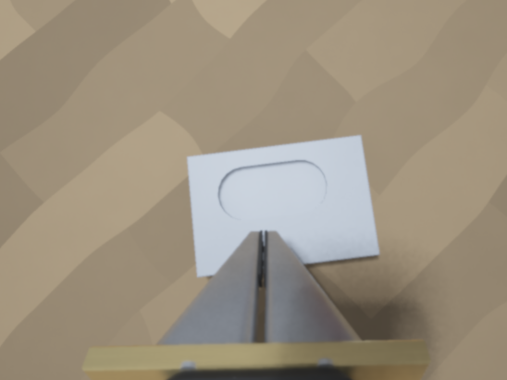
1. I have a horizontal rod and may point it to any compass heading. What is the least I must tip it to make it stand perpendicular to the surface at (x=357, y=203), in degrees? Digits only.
90
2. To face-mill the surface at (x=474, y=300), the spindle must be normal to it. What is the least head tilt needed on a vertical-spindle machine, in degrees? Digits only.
0
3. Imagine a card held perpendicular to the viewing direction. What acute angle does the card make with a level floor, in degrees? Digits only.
7
